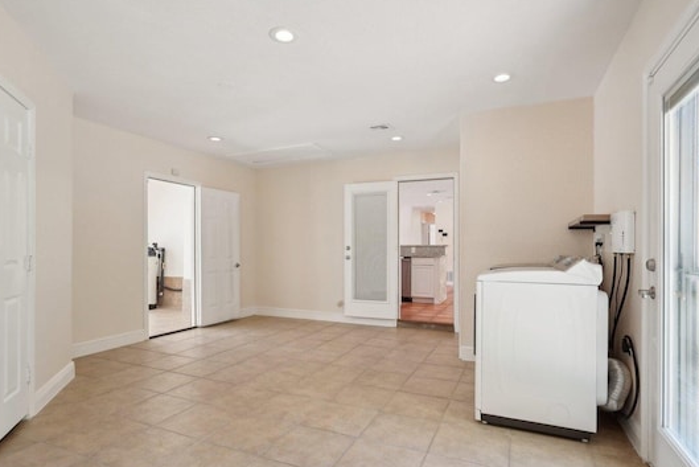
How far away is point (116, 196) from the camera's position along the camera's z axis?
430 cm

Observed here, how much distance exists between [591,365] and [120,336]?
461 cm

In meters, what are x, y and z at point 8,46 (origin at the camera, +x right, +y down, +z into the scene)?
(-2.06, -1.12, 2.27)

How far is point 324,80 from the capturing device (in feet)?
10.4

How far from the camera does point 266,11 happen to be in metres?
2.25

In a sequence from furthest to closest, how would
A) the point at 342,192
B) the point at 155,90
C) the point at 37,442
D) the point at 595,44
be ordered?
1. the point at 342,192
2. the point at 155,90
3. the point at 595,44
4. the point at 37,442

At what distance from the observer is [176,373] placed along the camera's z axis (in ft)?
10.9

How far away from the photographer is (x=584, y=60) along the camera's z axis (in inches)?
112

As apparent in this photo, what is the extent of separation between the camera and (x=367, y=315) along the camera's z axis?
18.5 feet

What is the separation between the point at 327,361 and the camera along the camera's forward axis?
376 centimetres

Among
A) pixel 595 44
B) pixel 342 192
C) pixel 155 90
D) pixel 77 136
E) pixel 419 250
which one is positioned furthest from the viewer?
pixel 419 250

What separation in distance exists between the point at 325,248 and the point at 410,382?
3.20 meters

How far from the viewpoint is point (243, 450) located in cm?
204

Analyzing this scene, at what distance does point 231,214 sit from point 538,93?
14.7ft

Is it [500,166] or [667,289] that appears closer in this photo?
[667,289]

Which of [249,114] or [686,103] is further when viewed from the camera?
[249,114]

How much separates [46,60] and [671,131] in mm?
3940

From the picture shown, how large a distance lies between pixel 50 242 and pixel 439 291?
642cm

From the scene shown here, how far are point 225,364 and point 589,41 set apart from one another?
13.0 feet

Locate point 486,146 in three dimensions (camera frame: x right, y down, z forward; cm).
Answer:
(138, -87, 385)

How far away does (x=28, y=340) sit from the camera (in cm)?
242

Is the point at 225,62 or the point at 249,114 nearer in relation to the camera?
the point at 225,62

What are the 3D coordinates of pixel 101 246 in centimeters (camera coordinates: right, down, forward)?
(-279, 16, 413)
